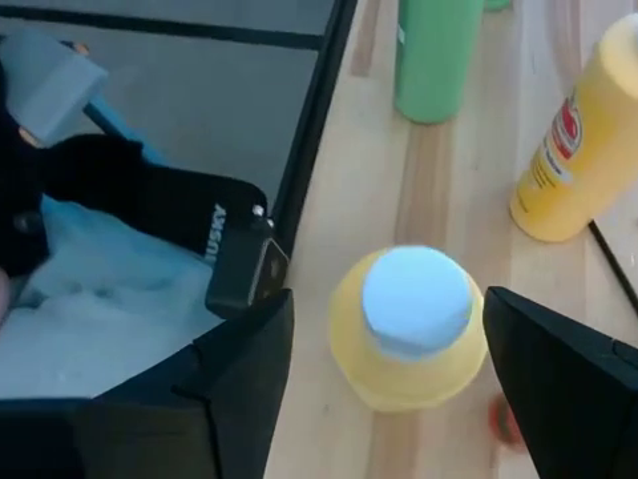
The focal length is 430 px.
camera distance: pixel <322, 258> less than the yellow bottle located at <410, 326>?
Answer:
No.
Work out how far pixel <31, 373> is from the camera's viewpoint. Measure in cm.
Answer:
35.3cm.
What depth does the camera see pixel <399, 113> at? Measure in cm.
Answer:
32.3cm.
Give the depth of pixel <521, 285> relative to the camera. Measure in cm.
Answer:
26.1cm.
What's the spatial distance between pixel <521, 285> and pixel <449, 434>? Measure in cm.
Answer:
10.0cm.
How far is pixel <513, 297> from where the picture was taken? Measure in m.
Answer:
0.095m.
